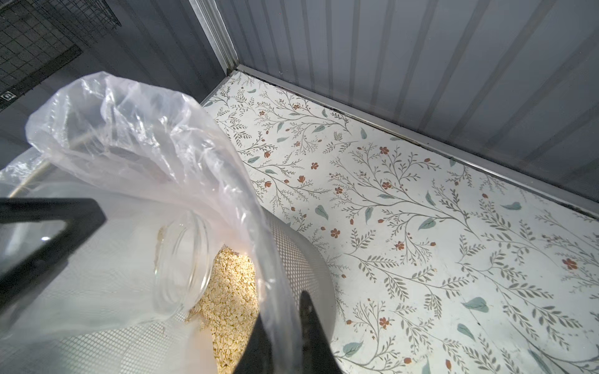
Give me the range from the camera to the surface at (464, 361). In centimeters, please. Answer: 28.2 centimeters
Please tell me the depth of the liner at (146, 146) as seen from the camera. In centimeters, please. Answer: 13.8 centimeters
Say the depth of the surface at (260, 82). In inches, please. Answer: 24.4 inches
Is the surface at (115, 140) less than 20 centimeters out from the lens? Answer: Yep
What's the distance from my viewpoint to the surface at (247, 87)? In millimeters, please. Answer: 621 millimeters
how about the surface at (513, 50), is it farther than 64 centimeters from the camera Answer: Nope
